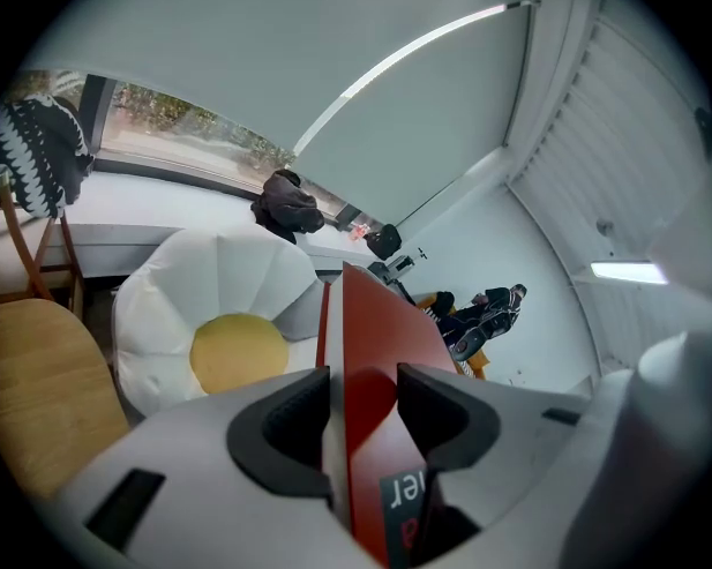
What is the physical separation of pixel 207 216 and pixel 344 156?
745 mm

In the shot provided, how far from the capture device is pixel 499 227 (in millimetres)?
2328

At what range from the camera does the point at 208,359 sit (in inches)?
18.17

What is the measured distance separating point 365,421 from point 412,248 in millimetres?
2861

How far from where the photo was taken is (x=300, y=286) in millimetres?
800

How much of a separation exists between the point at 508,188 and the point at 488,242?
3.455 ft

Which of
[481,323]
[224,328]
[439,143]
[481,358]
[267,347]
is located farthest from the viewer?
[481,358]

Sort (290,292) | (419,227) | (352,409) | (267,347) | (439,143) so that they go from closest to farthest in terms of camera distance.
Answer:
1. (352,409)
2. (267,347)
3. (290,292)
4. (439,143)
5. (419,227)

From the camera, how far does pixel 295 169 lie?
0.748 m

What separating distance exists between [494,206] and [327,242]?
116.11 inches

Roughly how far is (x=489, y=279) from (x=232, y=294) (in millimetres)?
3318

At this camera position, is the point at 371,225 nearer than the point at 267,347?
No

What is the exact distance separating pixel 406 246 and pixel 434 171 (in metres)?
1.111

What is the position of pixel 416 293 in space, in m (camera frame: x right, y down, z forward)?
(1.109, 0.173, 3.112)

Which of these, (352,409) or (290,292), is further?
(290,292)

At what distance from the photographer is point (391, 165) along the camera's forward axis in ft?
3.546

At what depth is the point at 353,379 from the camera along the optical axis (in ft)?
0.322

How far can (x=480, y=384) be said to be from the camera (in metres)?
0.068

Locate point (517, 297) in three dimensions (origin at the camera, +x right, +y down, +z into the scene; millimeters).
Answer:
(1707, 142, 1439)

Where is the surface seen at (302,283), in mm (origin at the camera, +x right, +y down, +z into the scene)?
(-251, -5, 804)

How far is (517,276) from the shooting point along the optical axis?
2254 millimetres

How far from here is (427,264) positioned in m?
2.958
